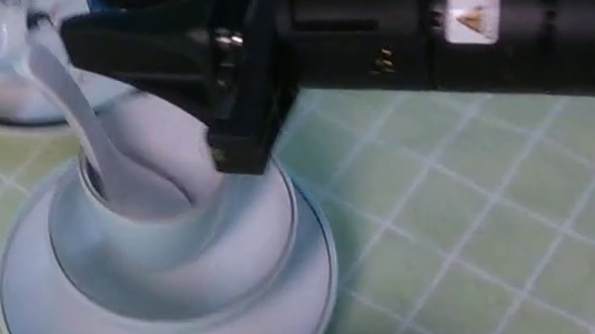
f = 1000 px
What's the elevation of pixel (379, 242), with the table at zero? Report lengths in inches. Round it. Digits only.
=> 0
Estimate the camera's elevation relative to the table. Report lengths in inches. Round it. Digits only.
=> 18
